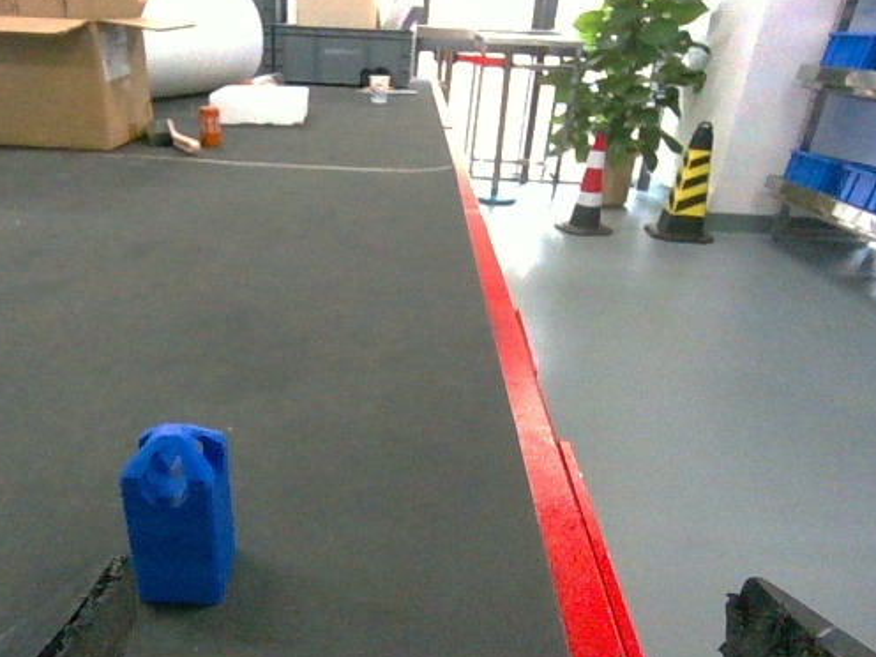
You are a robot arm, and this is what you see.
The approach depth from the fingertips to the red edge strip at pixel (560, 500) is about 305 millimeters.
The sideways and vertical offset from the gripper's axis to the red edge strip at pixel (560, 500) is 127 millimeters right and 228 millimeters down.
